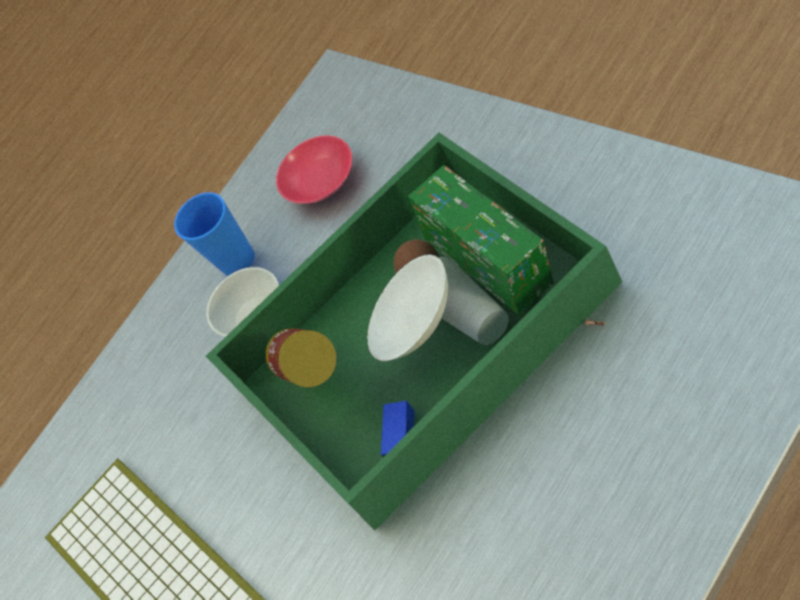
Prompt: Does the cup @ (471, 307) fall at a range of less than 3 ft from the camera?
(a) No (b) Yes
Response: (a) No

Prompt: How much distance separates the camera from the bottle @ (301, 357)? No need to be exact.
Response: 5 ft.

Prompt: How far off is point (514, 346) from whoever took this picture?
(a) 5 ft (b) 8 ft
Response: (a) 5 ft

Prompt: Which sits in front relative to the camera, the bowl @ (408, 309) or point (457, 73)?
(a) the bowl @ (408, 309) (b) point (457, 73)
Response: (a) the bowl @ (408, 309)

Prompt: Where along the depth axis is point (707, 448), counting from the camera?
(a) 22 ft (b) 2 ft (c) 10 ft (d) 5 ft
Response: (d) 5 ft

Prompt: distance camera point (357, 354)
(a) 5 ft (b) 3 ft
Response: (a) 5 ft

